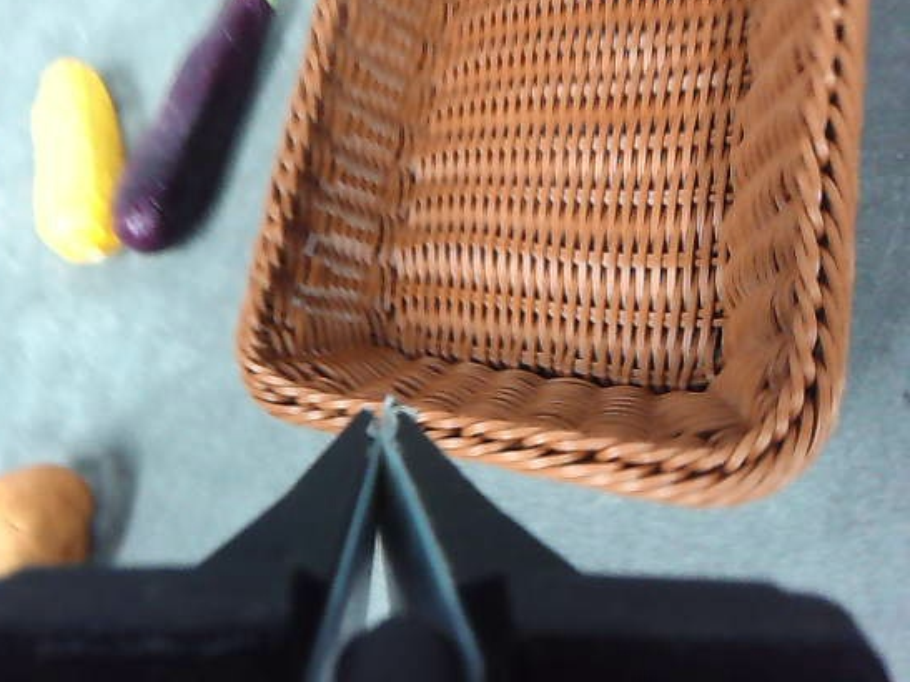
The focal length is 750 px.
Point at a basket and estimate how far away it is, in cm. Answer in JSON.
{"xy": [561, 215], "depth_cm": 29.0}
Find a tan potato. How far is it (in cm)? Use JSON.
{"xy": [24, 516], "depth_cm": 32.4}
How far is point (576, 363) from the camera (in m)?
0.27
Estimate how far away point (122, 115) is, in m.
0.44
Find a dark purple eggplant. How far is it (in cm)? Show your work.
Position in the image: (172, 175)
Edge pixels: (173, 83), (238, 119)
Span in the image = sqrt((238 - 173)^2 + (119 - 83)^2) = 74 px
True span ≈ 4.0 cm
Distance = focal length * true span / span in the image = 750 * 4.0 / 74 = 40.5 cm
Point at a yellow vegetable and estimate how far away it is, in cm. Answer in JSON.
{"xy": [72, 117], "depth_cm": 41.6}
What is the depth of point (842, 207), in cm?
19.8
